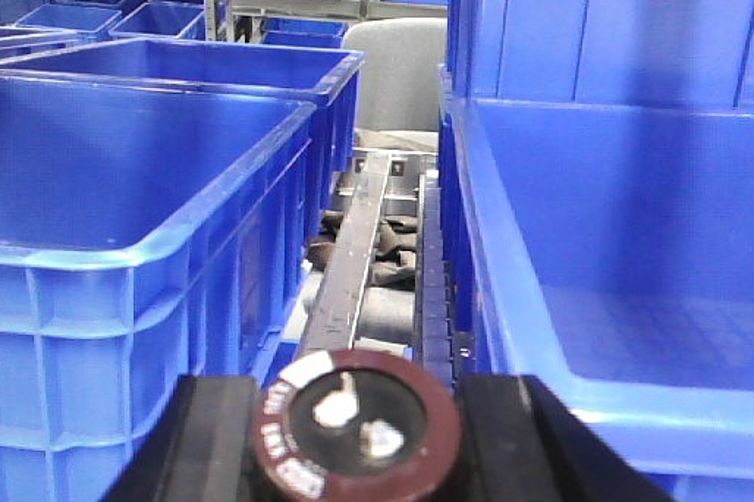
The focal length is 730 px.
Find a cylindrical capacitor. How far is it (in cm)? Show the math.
Position in the image: (354, 426)
Opposite edges: (263, 477), (451, 477)
Apparent size = 451 - 263 = 188 px
Actual size ≈ 2.3 cm
Distance = focal length · actual size / apparent size = 730 · 2.3 / 188 = 8.9 cm
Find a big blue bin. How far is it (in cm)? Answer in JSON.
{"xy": [241, 69], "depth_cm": 96.2}
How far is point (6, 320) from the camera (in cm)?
25.8
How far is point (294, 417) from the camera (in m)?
0.097
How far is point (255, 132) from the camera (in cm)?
62.1
